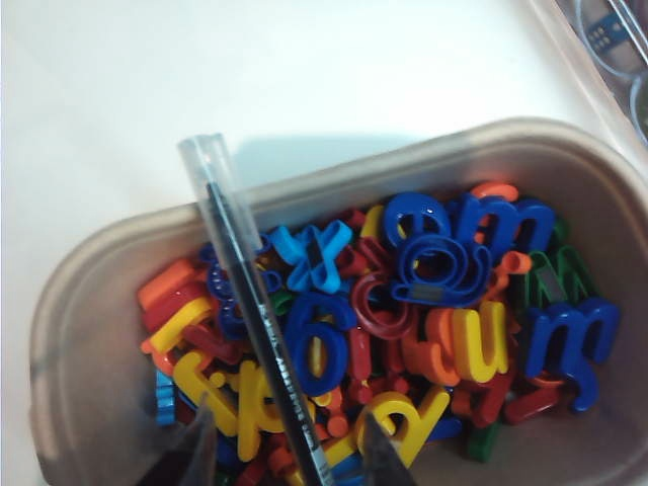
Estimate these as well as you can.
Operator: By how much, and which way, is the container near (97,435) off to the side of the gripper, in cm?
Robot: Should be 6.4 cm to the left.
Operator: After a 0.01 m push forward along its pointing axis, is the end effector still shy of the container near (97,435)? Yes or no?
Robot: yes
